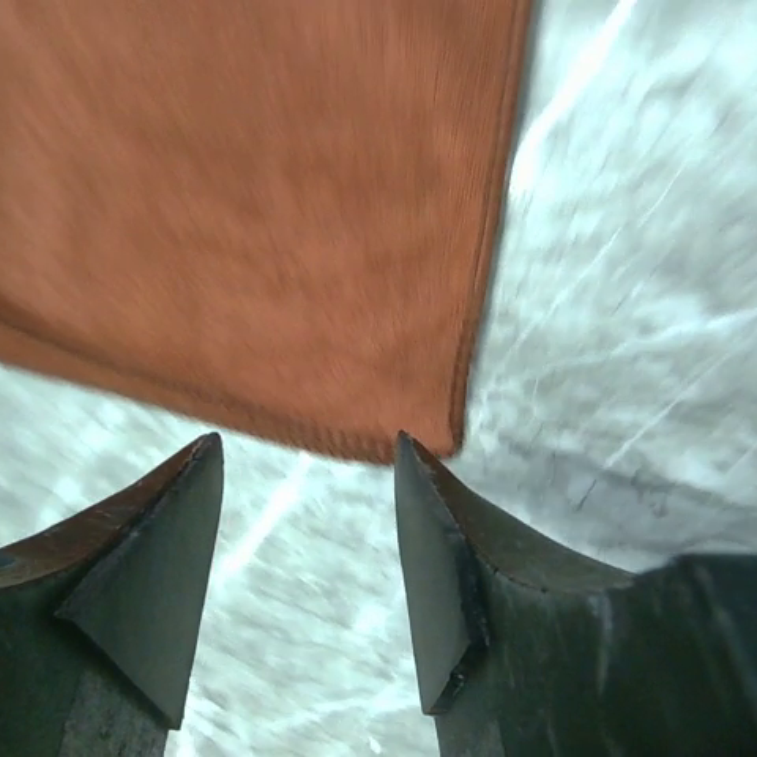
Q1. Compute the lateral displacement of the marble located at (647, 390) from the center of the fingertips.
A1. 9.2 cm right

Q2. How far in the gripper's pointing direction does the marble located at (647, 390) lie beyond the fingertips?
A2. 2.4 cm

